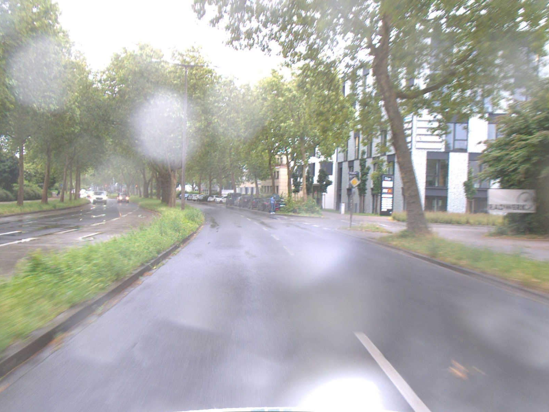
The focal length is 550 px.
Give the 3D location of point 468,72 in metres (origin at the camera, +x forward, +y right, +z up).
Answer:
(21.29, 7.41, 4.86)

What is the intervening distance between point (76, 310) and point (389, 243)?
13.9 metres

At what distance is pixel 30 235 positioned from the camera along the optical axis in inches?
805

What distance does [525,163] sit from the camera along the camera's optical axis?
28837 millimetres

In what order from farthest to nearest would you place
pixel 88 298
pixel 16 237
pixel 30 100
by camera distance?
1. pixel 30 100
2. pixel 16 237
3. pixel 88 298

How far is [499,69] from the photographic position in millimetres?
22117

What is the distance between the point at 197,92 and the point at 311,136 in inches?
515

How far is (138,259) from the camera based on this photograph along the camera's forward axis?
11.2 metres

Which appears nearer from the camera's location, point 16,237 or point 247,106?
point 16,237

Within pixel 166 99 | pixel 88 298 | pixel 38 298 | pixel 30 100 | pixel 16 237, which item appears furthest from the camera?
pixel 166 99

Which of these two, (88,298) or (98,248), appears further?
(98,248)

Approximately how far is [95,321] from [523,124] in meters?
29.0

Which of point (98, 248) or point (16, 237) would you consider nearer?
point (98, 248)

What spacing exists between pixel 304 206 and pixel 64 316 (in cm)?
4432

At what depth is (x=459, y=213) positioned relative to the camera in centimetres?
4525

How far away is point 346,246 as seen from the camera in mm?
17757

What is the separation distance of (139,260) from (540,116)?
26.2 metres

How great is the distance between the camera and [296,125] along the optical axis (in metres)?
57.4

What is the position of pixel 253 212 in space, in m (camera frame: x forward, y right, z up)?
(68.60, -2.56, -0.73)

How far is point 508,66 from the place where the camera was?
21746 millimetres

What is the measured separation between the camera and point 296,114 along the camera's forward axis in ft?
187

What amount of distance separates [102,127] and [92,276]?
1727 inches

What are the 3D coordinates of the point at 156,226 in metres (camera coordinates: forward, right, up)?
(19.55, -4.15, -0.69)
